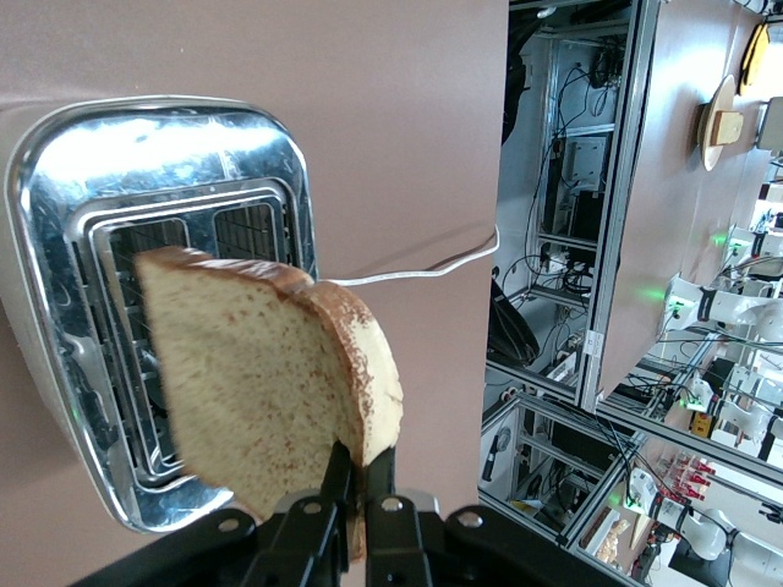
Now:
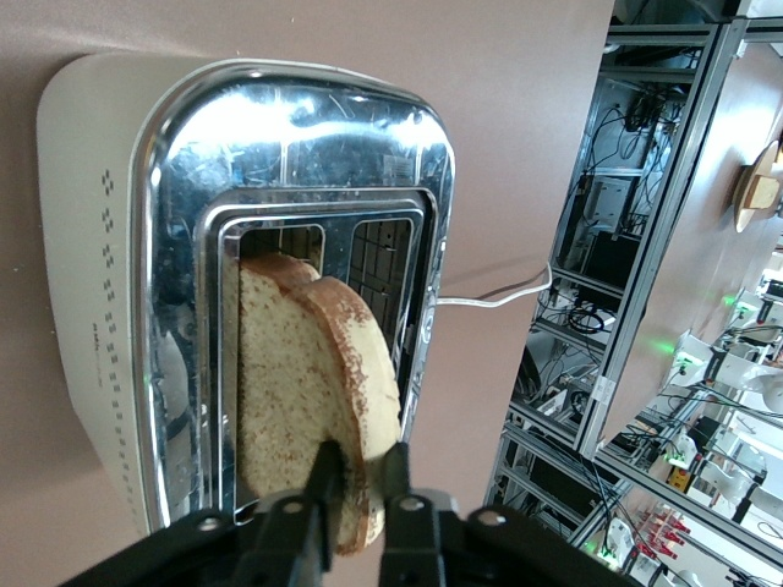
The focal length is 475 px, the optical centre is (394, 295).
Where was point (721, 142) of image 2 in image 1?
[667, 85]
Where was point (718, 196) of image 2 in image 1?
[679, 138]
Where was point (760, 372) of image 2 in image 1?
[751, 304]
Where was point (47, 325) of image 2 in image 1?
[13, 340]
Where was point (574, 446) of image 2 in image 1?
[576, 403]
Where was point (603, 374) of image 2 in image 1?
[591, 328]
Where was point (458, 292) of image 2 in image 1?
[403, 267]
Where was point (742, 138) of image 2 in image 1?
[692, 78]
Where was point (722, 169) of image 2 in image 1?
[676, 111]
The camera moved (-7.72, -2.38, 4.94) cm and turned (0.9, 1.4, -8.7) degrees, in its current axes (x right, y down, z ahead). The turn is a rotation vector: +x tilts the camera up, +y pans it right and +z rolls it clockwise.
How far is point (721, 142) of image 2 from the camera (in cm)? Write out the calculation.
Same point in image 1: (667, 85)
Lens distortion: small
Corrected for the turn = (667, 85) rotated by (-0.9, -1.4, 8.7) degrees = (678, 139)
Shift in x = 678 - 721 = -43 px
Pixels from centre = 678 - 394 = 284 px
Depth = (focal length * move right - pixels from centre * move ahead) / shift = (475 * (-7.72) - 284 * 4.94) / (-43) = (-3667 - 1402.96) / (-43) = -5069.96 / (-43) = 117.9 cm
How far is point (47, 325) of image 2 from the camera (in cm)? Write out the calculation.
Same point in image 1: (13, 340)
Lens distortion: small
Corrected for the turn = (13, 340) rotated by (-0.9, -1.4, 8.7) degrees = (-10, 288)
Shift in x = -10 - 47 = -57 px
Pixels from centre = -10 - 394 = -404 px
Depth = (focal length * move right - pixels from centre * move ahead) / shift = (475 * (-7.72) - (-404) * 4.94) / (-57) = (-3667 - (-1995.76)) / (-57) = -1671.24 / (-57) = 29.3 cm
